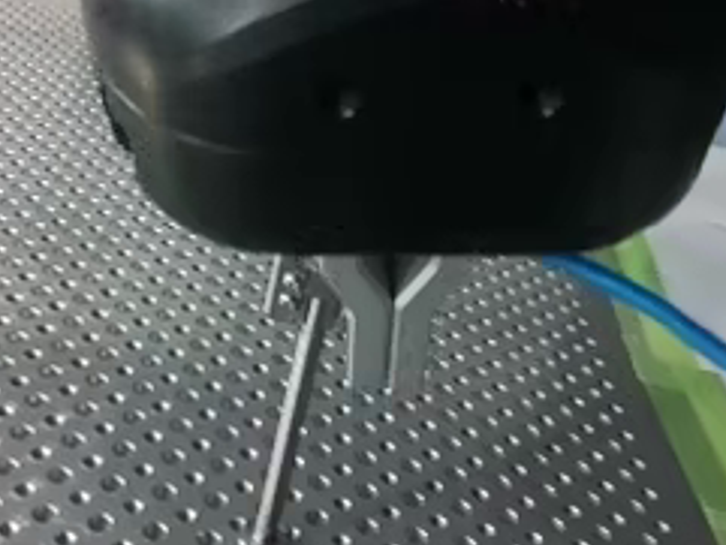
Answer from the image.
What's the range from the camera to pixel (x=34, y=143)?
approximately 57.4 centimeters

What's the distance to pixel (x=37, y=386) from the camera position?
approximately 37.9 centimeters

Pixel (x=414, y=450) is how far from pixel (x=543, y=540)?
approximately 6.7 centimeters

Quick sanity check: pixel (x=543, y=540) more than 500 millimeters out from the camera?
no

